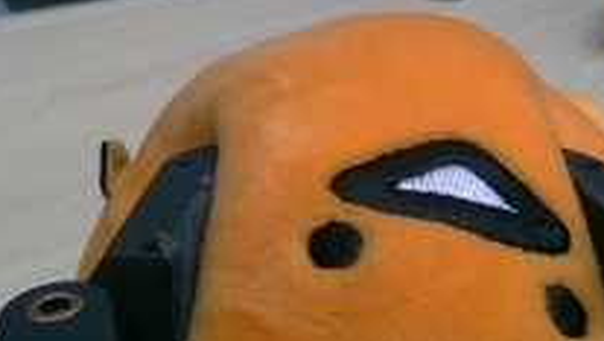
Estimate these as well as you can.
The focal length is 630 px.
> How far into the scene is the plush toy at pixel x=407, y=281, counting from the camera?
0.072 metres
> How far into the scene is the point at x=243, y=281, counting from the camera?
0.076 metres
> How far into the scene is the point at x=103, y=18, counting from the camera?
0.438 metres
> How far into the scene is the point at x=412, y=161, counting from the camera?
0.083 metres
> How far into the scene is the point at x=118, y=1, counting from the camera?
0.463 metres
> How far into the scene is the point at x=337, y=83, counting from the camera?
0.094 metres
